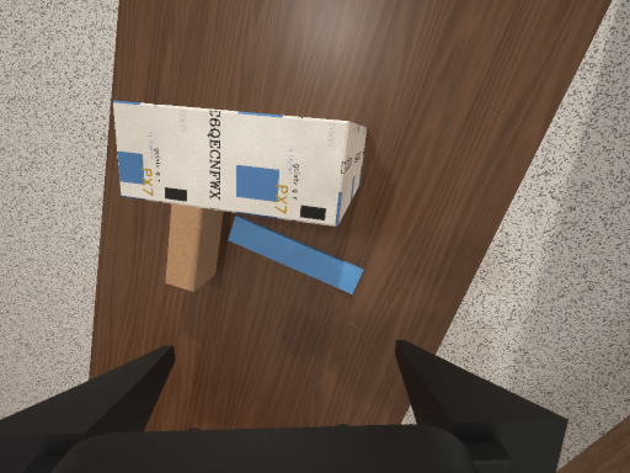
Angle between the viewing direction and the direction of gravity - 20 degrees
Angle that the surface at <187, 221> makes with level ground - 0 degrees
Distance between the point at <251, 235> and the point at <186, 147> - 13 cm
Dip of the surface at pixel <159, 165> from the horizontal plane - 0 degrees
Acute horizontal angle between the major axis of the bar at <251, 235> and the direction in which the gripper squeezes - 21 degrees
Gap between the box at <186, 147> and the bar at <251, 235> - 3 cm
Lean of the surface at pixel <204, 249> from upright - 1 degree
